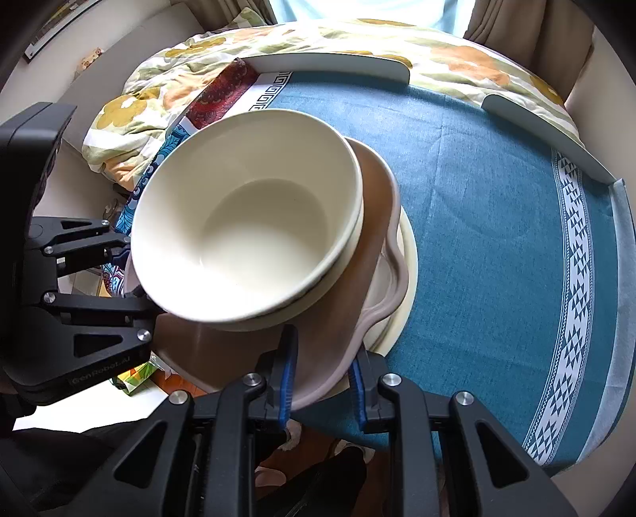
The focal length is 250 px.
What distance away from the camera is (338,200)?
0.12 meters

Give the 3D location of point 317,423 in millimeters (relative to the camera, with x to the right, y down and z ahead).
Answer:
(-1, 115, 161)

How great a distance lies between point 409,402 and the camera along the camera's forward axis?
65 millimetres

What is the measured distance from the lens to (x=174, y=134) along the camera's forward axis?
246 mm

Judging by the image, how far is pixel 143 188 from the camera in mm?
246

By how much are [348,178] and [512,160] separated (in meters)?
0.24

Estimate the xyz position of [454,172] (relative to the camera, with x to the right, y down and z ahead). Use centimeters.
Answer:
(13.2, -9.7, 19.8)

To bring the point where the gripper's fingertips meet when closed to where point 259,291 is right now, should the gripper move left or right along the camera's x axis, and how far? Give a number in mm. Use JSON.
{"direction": "left", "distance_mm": 33}

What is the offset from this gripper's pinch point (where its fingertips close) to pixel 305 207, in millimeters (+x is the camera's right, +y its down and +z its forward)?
(-9, -73, 9)

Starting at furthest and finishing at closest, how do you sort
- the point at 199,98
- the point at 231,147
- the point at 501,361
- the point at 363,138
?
the point at 199,98, the point at 363,138, the point at 501,361, the point at 231,147

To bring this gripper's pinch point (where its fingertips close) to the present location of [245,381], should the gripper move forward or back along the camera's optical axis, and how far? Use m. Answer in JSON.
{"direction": "back", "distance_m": 0.053}

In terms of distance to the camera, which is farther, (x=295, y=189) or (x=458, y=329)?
(x=458, y=329)

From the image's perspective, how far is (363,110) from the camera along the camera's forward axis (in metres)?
0.23

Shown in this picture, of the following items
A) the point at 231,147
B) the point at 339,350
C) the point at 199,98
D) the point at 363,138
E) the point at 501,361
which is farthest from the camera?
the point at 199,98

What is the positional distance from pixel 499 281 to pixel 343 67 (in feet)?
1.07

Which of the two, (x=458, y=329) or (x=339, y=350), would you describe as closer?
(x=339, y=350)

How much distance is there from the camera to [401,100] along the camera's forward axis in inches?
9.15

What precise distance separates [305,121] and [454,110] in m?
0.24

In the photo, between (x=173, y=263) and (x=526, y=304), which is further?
(x=526, y=304)

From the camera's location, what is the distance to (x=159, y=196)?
0.370 ft

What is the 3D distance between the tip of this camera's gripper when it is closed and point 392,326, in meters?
0.04

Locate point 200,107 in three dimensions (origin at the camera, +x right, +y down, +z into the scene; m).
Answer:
(-0.168, -0.234, 0.259)

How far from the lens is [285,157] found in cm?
13.2

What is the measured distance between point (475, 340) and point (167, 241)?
8.78 inches

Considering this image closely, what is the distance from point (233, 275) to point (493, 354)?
0.20 meters

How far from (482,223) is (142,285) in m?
0.25

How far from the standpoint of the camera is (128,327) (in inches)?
3.77
